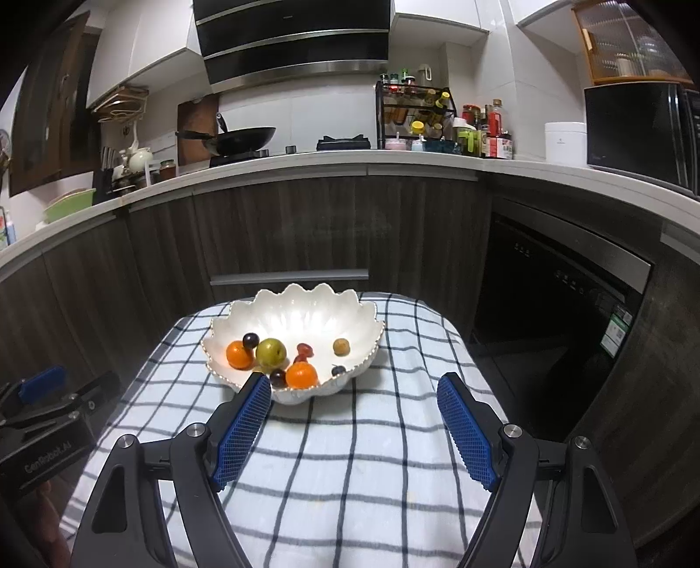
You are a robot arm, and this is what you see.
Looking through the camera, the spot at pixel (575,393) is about 400 millimetres away.
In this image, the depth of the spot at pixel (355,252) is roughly 865 millimetres.
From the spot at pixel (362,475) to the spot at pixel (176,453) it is 248 millimetres.
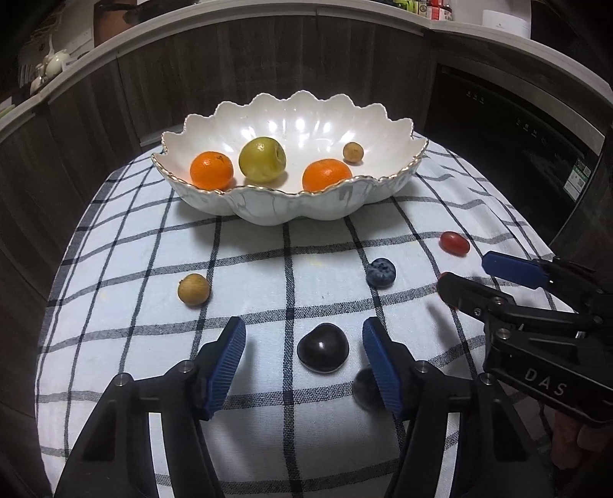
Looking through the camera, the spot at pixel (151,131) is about 551 millimetres away.
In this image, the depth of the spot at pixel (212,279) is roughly 170 millimetres.
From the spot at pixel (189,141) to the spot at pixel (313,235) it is 197 millimetres.
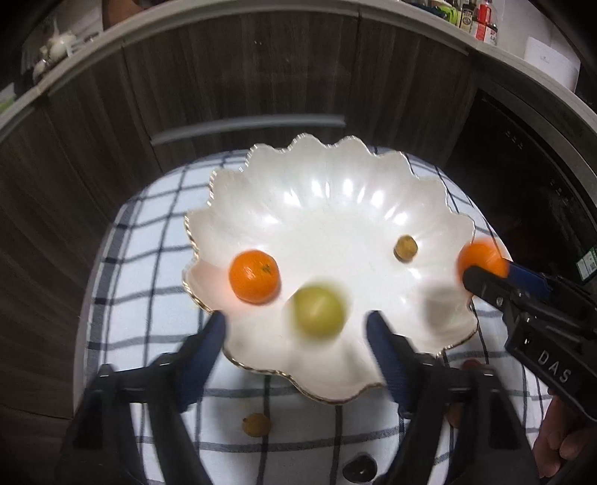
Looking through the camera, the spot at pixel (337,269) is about 234 millimetres away.
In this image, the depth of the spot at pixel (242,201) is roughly 242 millimetres.
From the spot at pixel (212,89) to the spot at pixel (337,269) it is 553 millimetres.
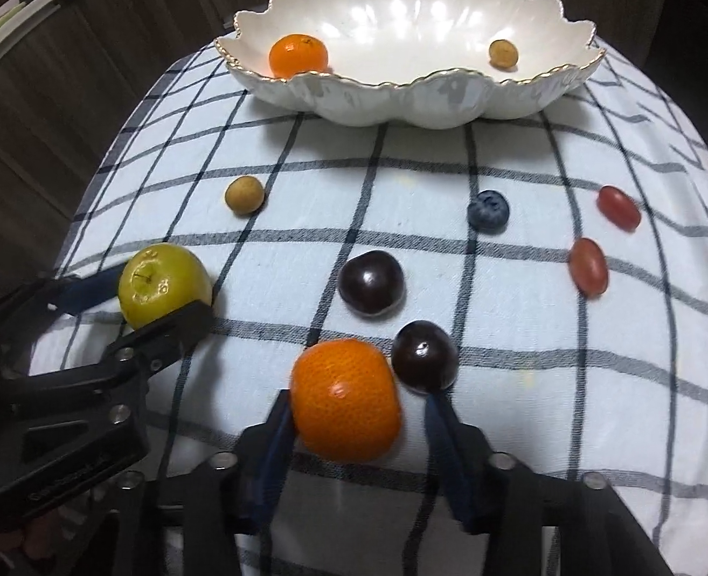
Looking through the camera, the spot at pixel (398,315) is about 146 millimetres away.
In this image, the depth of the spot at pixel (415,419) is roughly 125 millimetres.
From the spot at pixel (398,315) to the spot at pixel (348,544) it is 102 millimetres.
